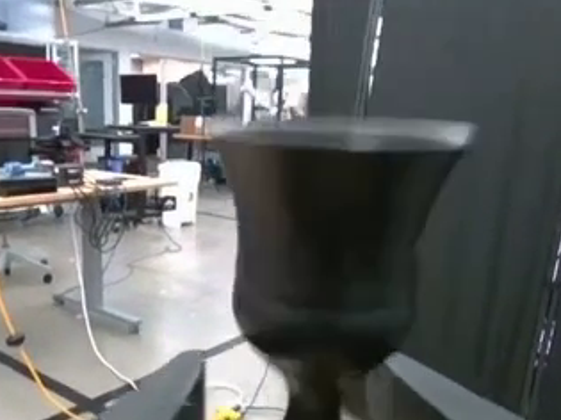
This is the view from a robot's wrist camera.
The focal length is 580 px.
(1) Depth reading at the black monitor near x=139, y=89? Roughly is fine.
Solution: 5481 millimetres
